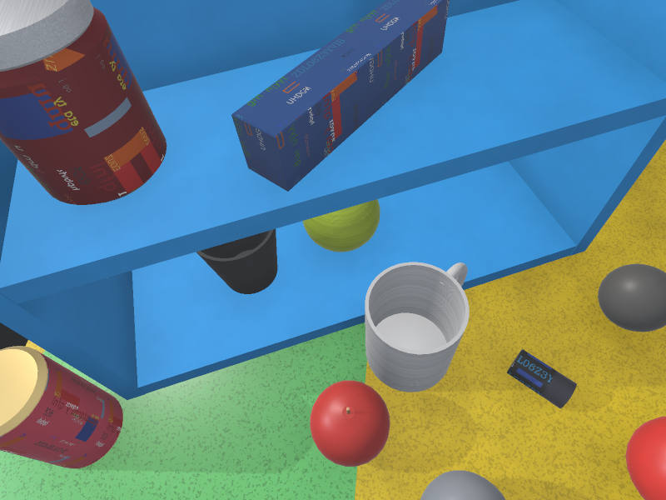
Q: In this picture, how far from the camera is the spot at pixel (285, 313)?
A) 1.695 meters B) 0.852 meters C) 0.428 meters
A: C
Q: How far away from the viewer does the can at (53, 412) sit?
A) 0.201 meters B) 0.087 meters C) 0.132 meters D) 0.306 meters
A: D
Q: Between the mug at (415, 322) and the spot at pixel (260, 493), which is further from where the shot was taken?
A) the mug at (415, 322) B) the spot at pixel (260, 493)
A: A
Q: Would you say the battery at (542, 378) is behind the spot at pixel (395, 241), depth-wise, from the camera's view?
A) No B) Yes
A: A
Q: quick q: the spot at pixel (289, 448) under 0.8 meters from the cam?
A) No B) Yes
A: B
